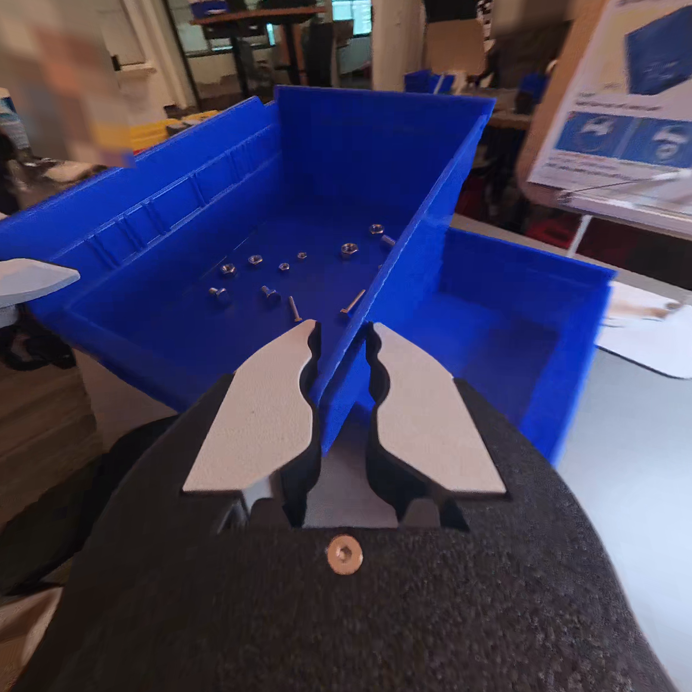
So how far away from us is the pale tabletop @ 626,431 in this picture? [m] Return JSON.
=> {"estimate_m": 0.32}
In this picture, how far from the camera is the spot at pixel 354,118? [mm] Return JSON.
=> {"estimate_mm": 278}
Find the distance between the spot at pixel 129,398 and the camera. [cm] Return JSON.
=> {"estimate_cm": 39}
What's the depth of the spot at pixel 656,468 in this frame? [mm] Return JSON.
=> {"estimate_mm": 295}
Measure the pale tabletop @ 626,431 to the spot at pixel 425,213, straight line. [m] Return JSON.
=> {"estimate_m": 0.34}
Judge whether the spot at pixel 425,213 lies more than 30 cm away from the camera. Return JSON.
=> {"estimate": false}
